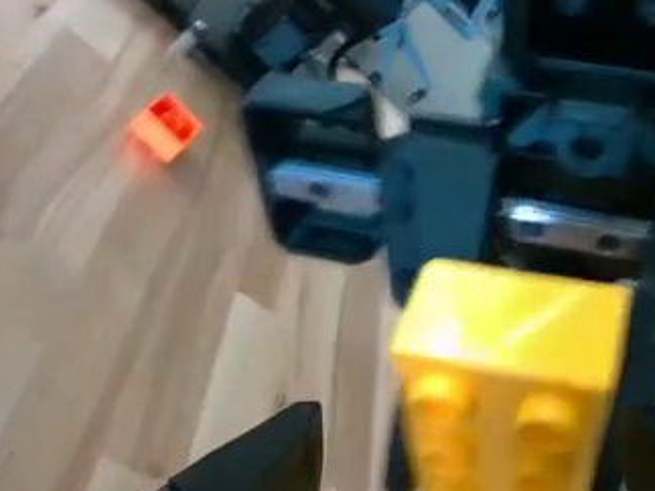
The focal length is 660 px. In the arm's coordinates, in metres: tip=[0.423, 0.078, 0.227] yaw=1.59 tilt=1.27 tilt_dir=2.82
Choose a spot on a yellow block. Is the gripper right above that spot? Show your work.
Yellow block: pixel (507, 347)
Where the gripper would land: (484, 437)
Error right in the picture ≈ -0.007 m (as if seen from straight overhead; perspective puts the point's pixel right of the landing spot)
Error up in the picture ≈ 0.009 m
Picture right, in the arm's axes = (cos(yaw), sin(yaw)) = (cos(1.59), sin(1.59)) = (-0.019, 1.000)
Picture up, in the arm's axes = (-sin(yaw), cos(yaw)) = (-1.000, -0.019)
Move = error right × picture right + error up × picture up = -0.007 × (-0.019, 1.000) + 0.009 × (-1.000, -0.019) = (-0.009, -0.007) m
Target = tip + move = (0.423, 0.078) + (-0.009, -0.007) = (0.414, 0.071) m
Distance to move = √((-0.009)² + (-0.007)²) = 0.011 m
Lined up (within 0.02 m)? 0.011 < 0.02, so yes
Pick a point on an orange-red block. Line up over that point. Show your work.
Orange-red block: pixel (165, 126)
Where the gripper would land: (484, 437)
Error right in the picture ≈ -0.032 m
Error up in the picture ≈ 0.317 m
Picture right, in the arm's axes = (cos(yaw), sin(yaw)) = (cos(1.59), sin(1.59)) = (-0.019, 1.000)
Picture up, in the arm's axes = (-sin(yaw), cos(yaw)) = (-1.000, -0.019)
Move = error right × picture right + error up × picture up = -0.032 × (-0.019, 1.000) + 0.317 × (-1.000, -0.019) = (-0.316, -0.038) m
Target = tip + move = (0.423, 0.078) + (-0.316, -0.038) = (0.107, 0.040) m
Distance to move = √((-0.316)² + (-0.038)²) = 0.318 m
Lined up to begin with (within 0.02 m)? 0.318 ≥ 0.02, so no
